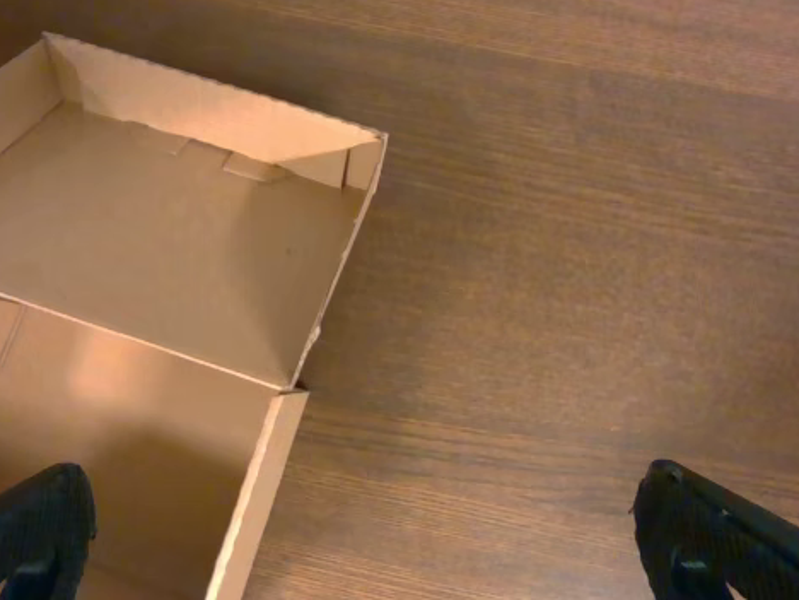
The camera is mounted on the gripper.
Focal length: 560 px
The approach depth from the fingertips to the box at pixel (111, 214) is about 7.9 inches.
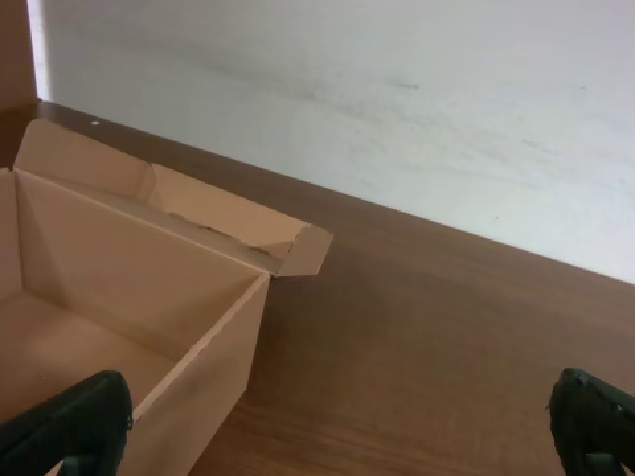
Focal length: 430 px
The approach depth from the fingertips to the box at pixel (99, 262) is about 7.0 inches.
